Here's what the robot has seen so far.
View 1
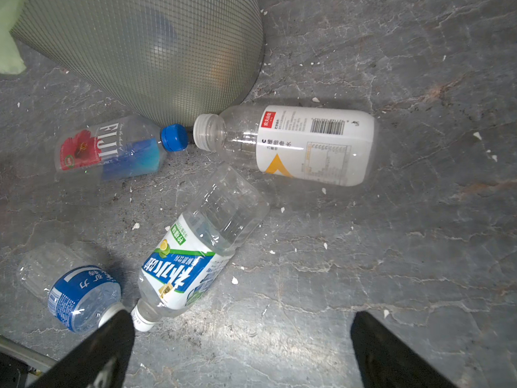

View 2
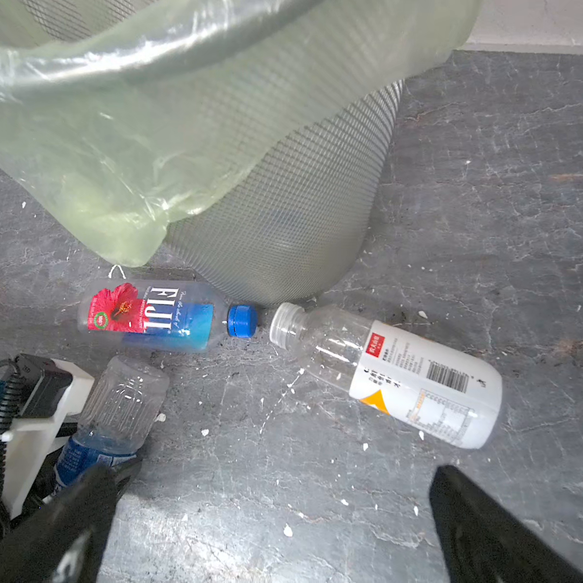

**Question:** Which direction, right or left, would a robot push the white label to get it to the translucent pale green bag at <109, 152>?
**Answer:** left

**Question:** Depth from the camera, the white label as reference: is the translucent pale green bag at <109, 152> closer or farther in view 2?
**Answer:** closer

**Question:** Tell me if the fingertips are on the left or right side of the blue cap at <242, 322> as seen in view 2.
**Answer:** right

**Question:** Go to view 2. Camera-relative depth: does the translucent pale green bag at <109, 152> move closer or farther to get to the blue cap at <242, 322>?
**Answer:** farther

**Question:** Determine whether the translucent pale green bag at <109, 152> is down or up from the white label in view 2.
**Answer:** up

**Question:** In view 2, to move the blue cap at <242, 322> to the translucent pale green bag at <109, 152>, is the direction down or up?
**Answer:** up

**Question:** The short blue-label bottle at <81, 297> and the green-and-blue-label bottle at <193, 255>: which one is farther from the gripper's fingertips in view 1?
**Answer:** short blue-label bottle

